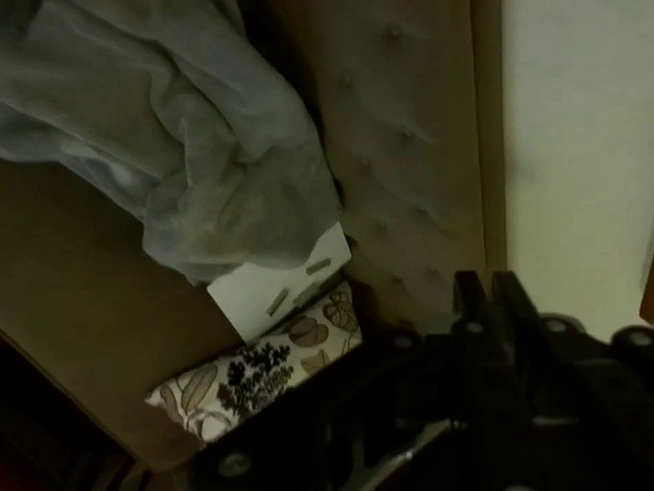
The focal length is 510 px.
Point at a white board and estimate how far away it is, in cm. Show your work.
Location: (277, 289)
Opposite edges: (225, 315), (349, 248)
Size in pixels = √((349 − 225)² + (315 − 248)²) = 141 px
Physical size ≈ 31.2 cm
Depth = focal length × physical size / size in pixels = 510 × 31.2 / 141 = 112.9 cm
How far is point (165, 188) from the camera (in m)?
0.768
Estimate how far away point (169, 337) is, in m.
1.001
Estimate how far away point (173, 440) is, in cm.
113.3
